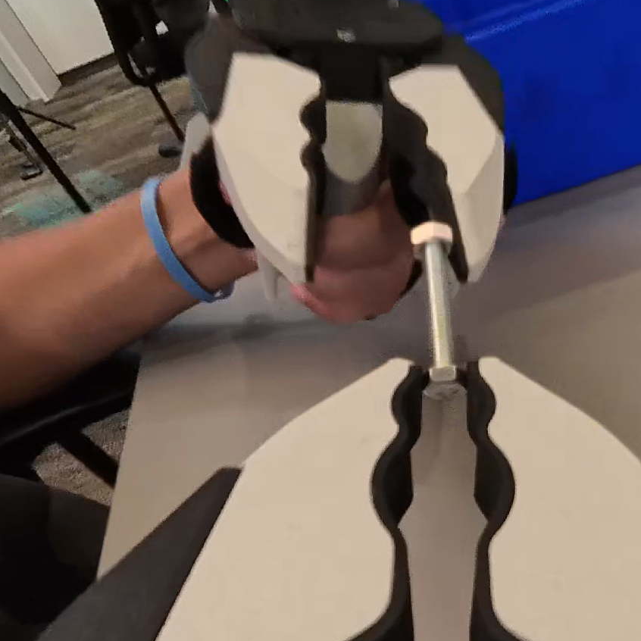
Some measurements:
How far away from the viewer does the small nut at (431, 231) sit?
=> about 15.4 centimetres
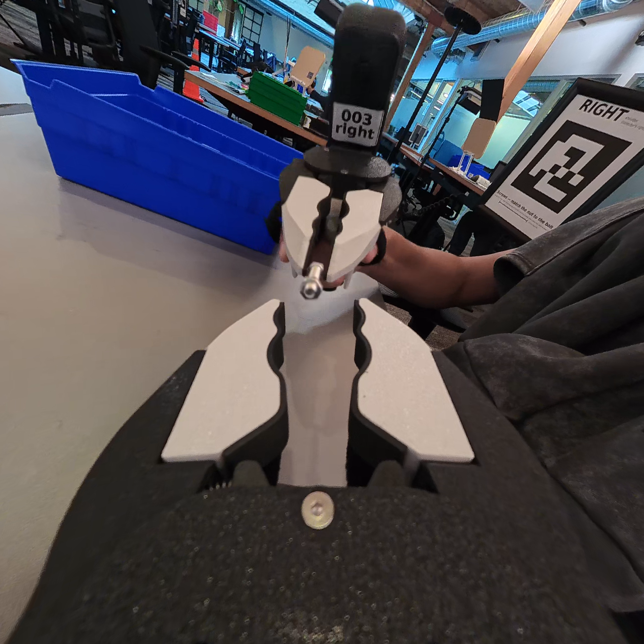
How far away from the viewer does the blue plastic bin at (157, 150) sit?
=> about 29.6 centimetres
